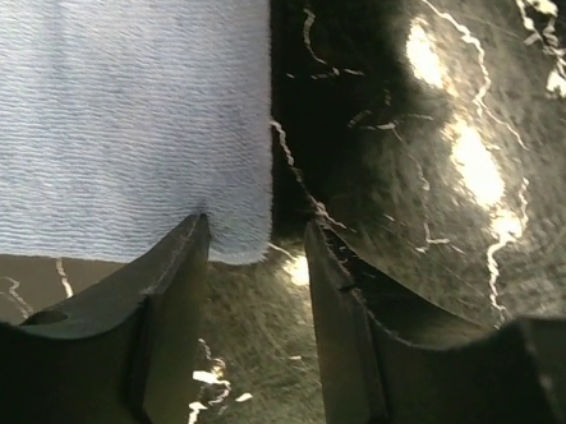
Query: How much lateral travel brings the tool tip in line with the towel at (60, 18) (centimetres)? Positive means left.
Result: +5.2
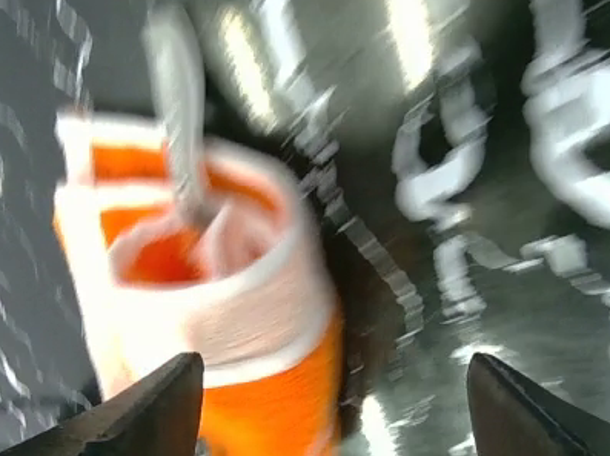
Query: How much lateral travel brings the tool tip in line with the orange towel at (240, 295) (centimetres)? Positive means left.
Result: +2.4
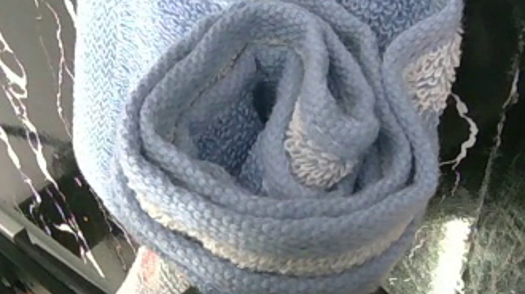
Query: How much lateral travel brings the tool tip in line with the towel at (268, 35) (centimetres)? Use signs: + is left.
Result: +0.3
